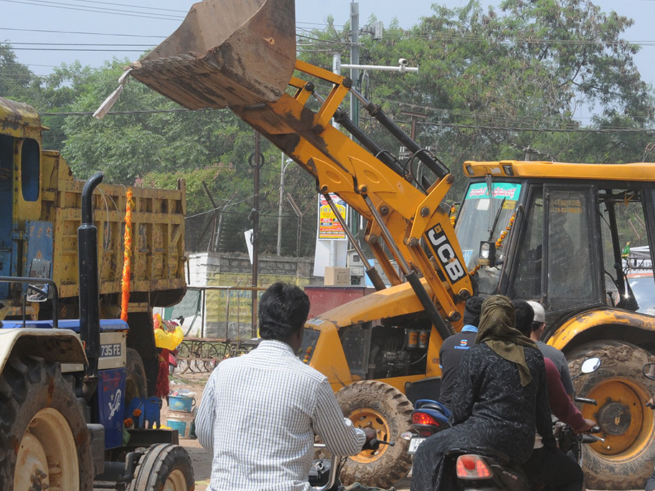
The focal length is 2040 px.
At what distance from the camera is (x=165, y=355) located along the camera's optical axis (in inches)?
953

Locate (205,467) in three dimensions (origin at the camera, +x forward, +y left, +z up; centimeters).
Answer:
(2041, 122, -223)

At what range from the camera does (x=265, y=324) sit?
7.70 meters

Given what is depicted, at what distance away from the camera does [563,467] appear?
1061cm

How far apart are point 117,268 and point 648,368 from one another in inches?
402

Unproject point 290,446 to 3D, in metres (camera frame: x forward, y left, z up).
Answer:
(7.34, 0.13, -0.73)

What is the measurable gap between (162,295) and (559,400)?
13851mm

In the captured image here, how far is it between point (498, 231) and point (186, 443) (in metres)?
5.80

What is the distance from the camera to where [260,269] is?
60.8 meters

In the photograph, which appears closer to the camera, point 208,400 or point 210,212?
point 208,400

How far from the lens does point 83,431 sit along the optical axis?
11180 mm

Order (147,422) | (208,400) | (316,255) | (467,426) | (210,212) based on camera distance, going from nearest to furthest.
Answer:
1. (208,400)
2. (467,426)
3. (147,422)
4. (316,255)
5. (210,212)

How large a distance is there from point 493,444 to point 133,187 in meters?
12.8

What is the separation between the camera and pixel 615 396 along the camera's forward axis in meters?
18.7

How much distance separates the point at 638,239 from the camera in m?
35.3

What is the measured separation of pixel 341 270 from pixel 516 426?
36.2 m

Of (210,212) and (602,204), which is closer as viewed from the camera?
(602,204)

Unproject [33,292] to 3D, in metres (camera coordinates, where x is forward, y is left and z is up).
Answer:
(16.08, 2.32, -0.37)

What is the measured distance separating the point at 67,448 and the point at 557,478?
264 centimetres

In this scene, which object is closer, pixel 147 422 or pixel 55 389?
pixel 55 389

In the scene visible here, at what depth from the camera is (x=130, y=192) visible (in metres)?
21.4

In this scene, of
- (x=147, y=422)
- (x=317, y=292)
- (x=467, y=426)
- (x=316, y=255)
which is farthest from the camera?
(x=316, y=255)

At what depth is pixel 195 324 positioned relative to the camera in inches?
1991
